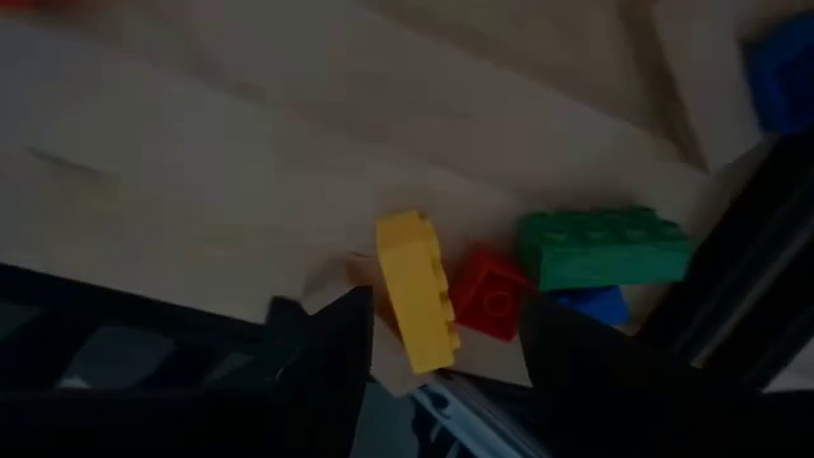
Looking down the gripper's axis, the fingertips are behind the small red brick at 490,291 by 2.4 inches.
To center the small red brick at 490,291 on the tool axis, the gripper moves 0.9 inches to the right and 1.3 inches down.
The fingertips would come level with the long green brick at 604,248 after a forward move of 2.1 inches.
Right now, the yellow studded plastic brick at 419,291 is 2.0 inches from the gripper tips.
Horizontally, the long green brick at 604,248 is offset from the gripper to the right.
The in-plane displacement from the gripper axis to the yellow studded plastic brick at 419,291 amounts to 0.3 inches to the left and 0.9 inches down.
